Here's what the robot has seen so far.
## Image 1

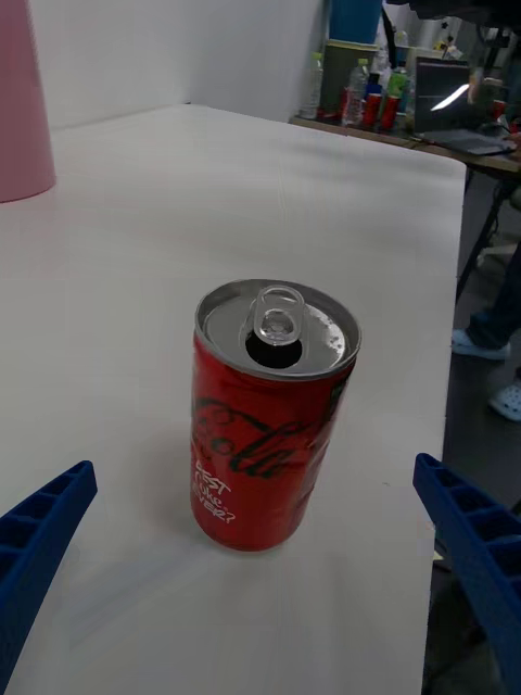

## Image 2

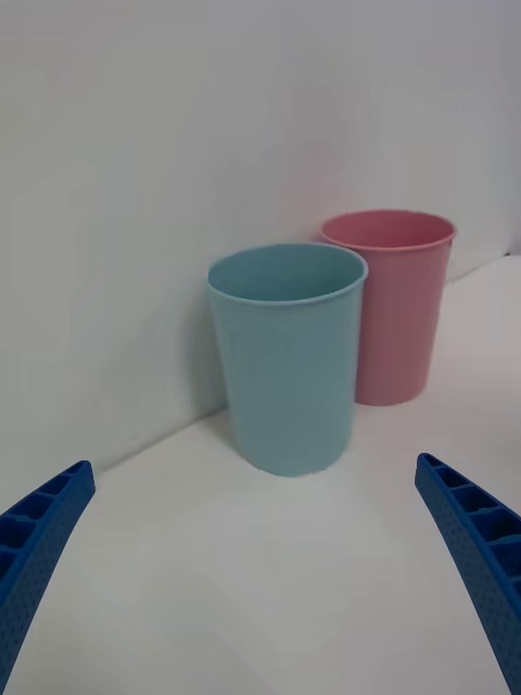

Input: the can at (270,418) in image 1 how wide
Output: Edge to edge, the can at (270,418) in image 1 spans 4.9 centimeters.
